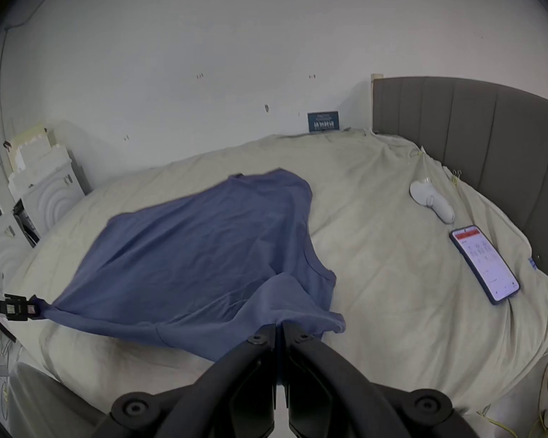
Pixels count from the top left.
The picture puts the surface at column 175, row 300 at a depth of 274 millimeters.
Measured from the camera, the surface at column 218, row 223 is 411 millimeters away.
The camera sees the surface at column 178, row 190 at a depth of 630 millimeters.
Between the surface at column 117, row 167 and the surface at column 145, row 87, the one closer to the camera is the surface at column 145, row 87.
Comparing the surface at column 188, row 147 with the surface at column 430, row 318, the nearer to the camera is the surface at column 430, row 318.
